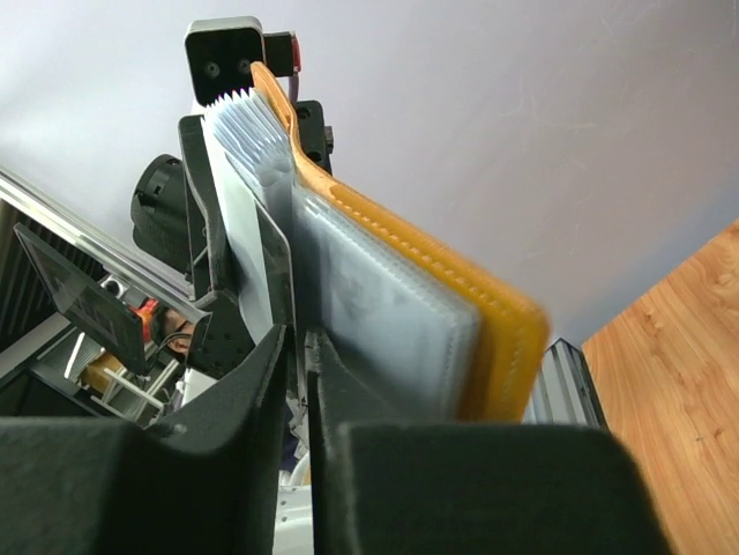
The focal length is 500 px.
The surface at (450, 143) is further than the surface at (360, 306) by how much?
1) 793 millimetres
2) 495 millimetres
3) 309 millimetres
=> 2
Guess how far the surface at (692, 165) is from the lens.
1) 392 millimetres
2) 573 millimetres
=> 2
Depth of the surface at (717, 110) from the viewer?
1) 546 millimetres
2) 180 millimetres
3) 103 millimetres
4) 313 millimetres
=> 1
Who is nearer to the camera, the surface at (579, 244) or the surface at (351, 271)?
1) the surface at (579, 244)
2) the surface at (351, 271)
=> 2
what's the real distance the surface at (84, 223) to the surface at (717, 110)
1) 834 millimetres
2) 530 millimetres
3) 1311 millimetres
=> 1
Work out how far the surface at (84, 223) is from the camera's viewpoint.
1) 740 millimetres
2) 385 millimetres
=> 1
